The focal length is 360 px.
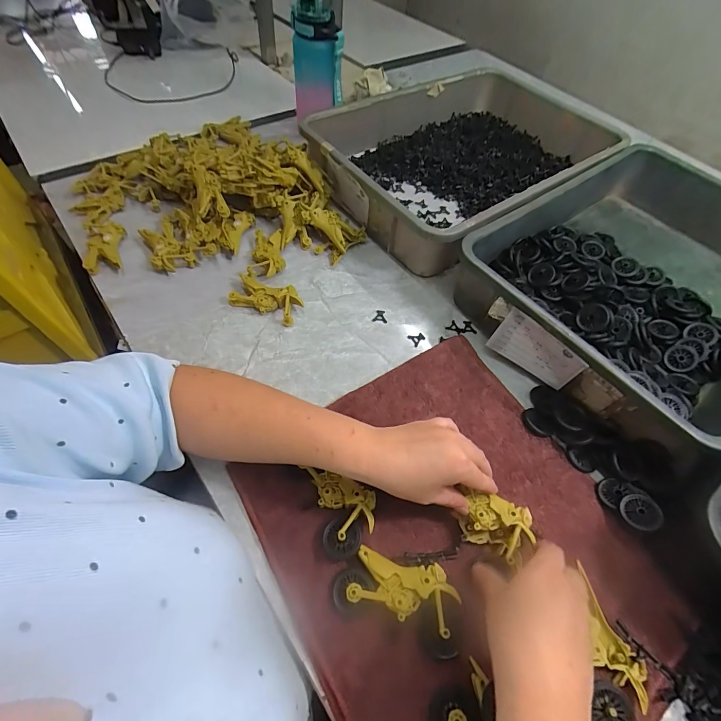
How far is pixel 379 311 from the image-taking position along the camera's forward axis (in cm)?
53.3

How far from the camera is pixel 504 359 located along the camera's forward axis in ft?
1.629

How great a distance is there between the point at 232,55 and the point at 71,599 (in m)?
1.394

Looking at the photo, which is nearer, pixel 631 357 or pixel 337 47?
pixel 631 357

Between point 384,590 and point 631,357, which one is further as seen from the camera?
point 631,357

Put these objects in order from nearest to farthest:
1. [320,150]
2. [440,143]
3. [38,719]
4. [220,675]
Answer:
[38,719] → [220,675] → [320,150] → [440,143]

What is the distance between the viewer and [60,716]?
155mm

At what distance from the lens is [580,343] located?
40.8 cm

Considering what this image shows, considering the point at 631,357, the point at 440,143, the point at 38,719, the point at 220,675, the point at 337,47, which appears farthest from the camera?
the point at 440,143

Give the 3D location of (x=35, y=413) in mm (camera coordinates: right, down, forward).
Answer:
(-203, 33, 227)

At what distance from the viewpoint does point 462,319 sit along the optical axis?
54.0cm

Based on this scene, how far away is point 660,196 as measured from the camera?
26.99 inches

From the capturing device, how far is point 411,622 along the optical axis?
318 mm

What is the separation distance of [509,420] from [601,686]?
0.246 metres

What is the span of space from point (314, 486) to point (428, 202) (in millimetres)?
549

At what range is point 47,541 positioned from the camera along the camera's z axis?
19.1cm

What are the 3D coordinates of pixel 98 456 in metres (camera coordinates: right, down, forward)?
(-0.190, 0.070, 0.265)

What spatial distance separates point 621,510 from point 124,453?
480mm

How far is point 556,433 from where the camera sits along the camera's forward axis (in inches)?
17.03

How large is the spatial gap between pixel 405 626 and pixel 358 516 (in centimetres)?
9.9

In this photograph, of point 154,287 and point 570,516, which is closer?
point 570,516

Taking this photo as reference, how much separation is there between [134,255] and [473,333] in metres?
0.532

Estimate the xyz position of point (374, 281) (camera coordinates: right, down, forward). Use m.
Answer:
(0.022, -0.124, 0.570)
